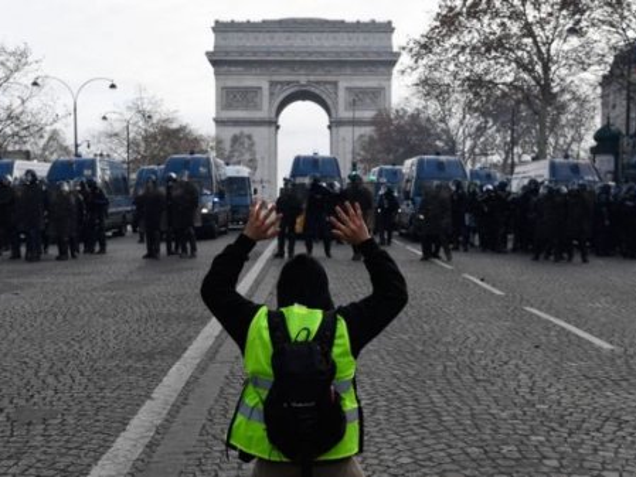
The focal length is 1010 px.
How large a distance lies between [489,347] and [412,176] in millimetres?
21006

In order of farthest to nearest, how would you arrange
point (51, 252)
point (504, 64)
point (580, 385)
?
point (504, 64) > point (51, 252) > point (580, 385)

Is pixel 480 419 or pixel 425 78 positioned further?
pixel 425 78

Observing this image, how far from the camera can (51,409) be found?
6.43m

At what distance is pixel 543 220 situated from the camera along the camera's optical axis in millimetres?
21594

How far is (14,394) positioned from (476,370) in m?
3.50

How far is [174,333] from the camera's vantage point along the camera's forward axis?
10054 millimetres

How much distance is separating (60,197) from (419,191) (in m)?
11.4

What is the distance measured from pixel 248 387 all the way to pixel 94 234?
21640 mm

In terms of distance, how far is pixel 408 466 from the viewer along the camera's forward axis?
510cm

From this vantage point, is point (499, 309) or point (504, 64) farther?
point (504, 64)

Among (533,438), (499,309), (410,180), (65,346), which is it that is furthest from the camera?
(410,180)

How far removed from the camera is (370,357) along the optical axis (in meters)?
8.56

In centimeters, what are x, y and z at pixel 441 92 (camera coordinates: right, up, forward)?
(567, 671, 4629)

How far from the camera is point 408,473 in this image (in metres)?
4.97

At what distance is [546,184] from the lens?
2341 cm

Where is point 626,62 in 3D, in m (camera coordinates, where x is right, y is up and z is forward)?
(10.82, 6.15, 35.29)

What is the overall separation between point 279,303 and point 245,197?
37.3 m

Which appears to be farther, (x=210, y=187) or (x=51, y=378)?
(x=210, y=187)

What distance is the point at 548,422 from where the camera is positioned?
6095mm

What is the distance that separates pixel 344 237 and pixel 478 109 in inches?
1814

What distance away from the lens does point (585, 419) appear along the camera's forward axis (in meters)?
6.17

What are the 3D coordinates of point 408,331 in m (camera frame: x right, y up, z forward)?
(0.92, -0.95, 10.19)
